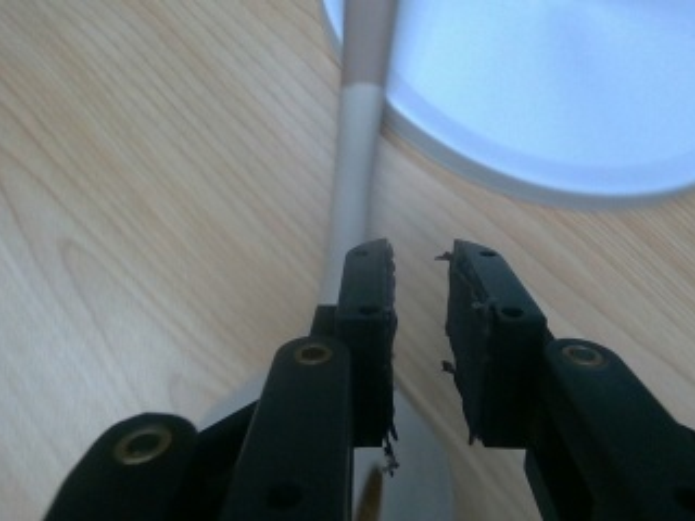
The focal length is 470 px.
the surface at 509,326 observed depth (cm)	7.3
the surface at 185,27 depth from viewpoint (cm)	19.2
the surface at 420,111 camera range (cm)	17.2
